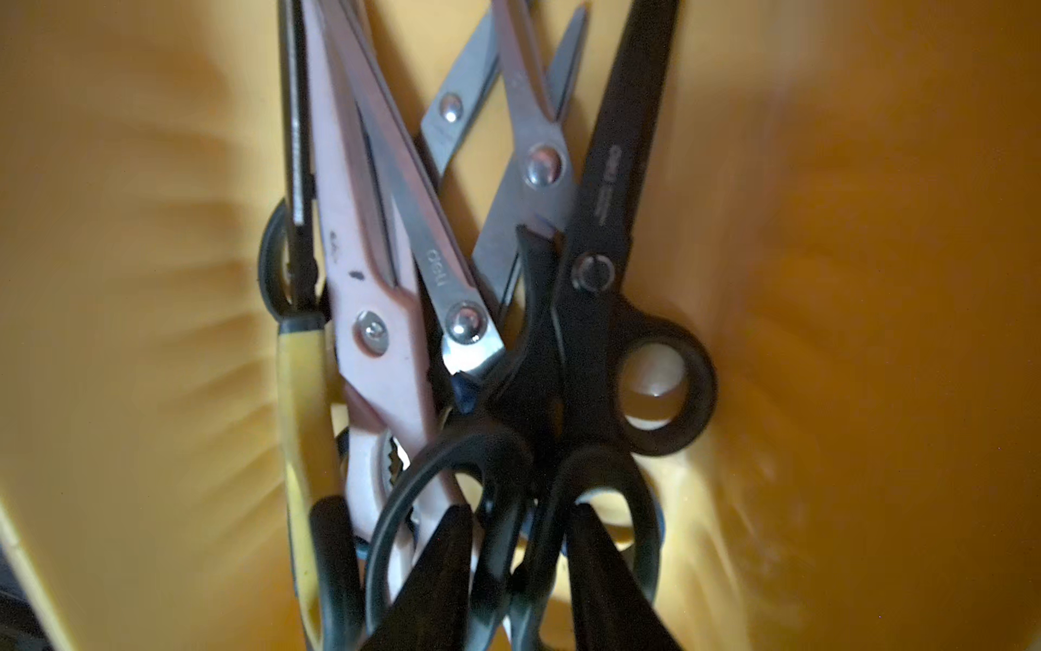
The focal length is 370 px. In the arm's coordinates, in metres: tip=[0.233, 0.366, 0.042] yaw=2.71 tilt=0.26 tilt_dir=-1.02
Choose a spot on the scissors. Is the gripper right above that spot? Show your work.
Scissors: pixel (537, 462)
Spot straight below the gripper: (516, 529)
Error right in the picture ≈ 0.005 m
Error up in the picture ≈ 0.018 m
Picture right, in the arm's axes = (cos(yaw), sin(yaw)) = (cos(2.71), sin(2.71)) = (-0.908, 0.418)
Picture up, in the arm's axes = (-sin(yaw), cos(yaw)) = (-0.418, -0.908)
Move = error right × picture right + error up × picture up = 0.005 × (-0.908, 0.418) + 0.018 × (-0.418, -0.908) = (-0.012, -0.014) m
New position = tip + move = (0.233, 0.366) + (-0.012, -0.014) = (0.221, 0.352) m
Length of the move = √((-0.012)² + (-0.014)²) = 0.018 m
Lined up (within 0.02 m)? 0.018 < 0.02, so yes
